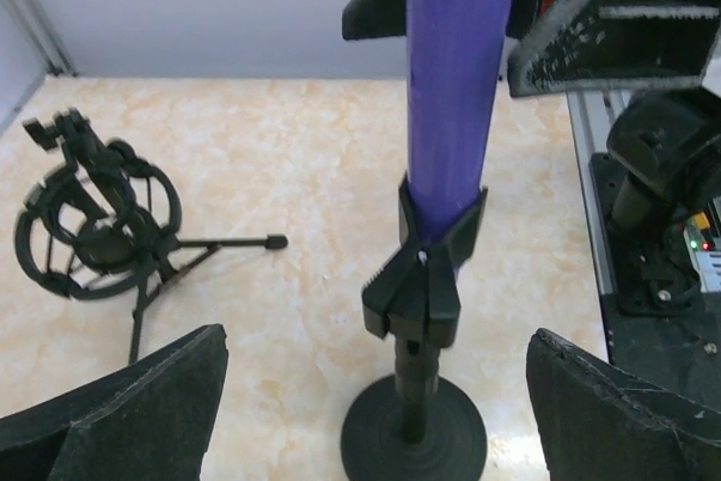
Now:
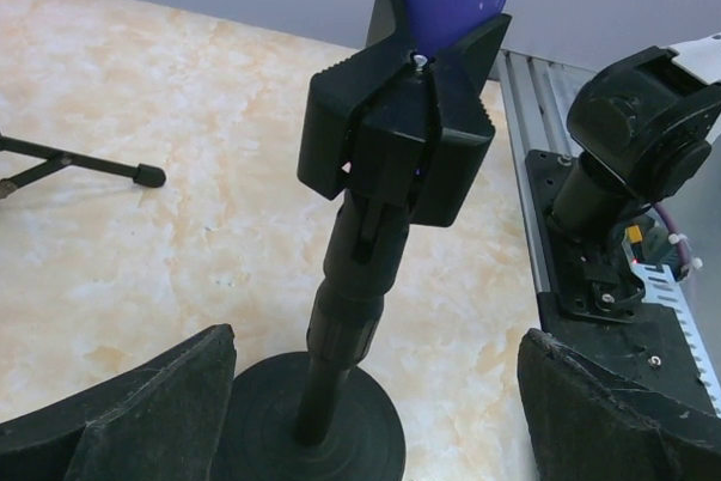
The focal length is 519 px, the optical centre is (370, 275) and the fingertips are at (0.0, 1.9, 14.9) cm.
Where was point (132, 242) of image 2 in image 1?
[272, 297]
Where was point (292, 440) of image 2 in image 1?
[401, 440]
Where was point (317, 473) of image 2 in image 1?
[421, 462]
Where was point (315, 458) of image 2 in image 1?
[418, 452]
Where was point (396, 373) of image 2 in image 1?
[478, 380]
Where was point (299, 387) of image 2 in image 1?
[403, 399]
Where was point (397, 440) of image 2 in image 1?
[479, 434]
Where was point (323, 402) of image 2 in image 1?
[417, 408]
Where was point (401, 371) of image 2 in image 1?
[481, 377]
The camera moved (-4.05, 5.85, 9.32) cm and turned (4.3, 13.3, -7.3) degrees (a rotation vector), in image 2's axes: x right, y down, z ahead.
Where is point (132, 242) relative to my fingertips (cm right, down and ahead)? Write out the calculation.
Match in image 1: (272, 297)
Lens distortion: small
Corrected for the turn = (272, 297) rotated by (-4.3, -13.3, 7.3) degrees = (134, 318)
Parallax in y = 318 - 242 = 76 px
Pixels from centre = 318 - 275 = 43 px
Depth = (focal length * move down - pixels from centre * move ahead) / parallax = (519 * 5.85 - 43 * 9.32) / 76 = (3036.15 - 400.76) / 76 = 2635.39 / 76 = 34.7 cm
Right of the camera ~ -16.1 cm
Down from the camera ~ -2.2 cm
From the fingertips = (right, down, depth) - fingertips = (-16.1, -2.2, 34.7) - (0.0, 1.9, 14.9) = (-16.1, -4.1, 19.8) cm
Between the fingers? no
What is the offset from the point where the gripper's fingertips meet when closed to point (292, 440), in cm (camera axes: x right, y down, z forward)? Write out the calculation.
Match in image 1: (401, 440)
Lens distortion: small
Corrected for the turn = (401, 440) rotated by (-4.3, -13.3, 7.3) degrees = (254, 482)
Parallax in y = 482 - 440 = 42 px
Pixels from centre = 482 - 275 = 207 px
Depth = (focal length * move down - pixels from centre * move ahead) / parallax = (519 * 5.85 - 207 * 9.32) / 42 = (3036.15 - 1929.24) / 42 = 1106.91 / 42 = 26.4 cm
Right of the camera = (x - centre x) * depth / focal length = (292 - 370) * 26.4 / 519 = -4.0 cm
Down from the camera = (y - centre y) * depth / focal length = (440 - 275) * 26.4 / 519 = 8.4 cm
From the fingertips = (right, down, depth) - fingertips = (-4.0, 8.4, 26.4) - (0.0, 1.9, 14.9) = (-4.0, 6.5, 11.5) cm
Between the fingers? no
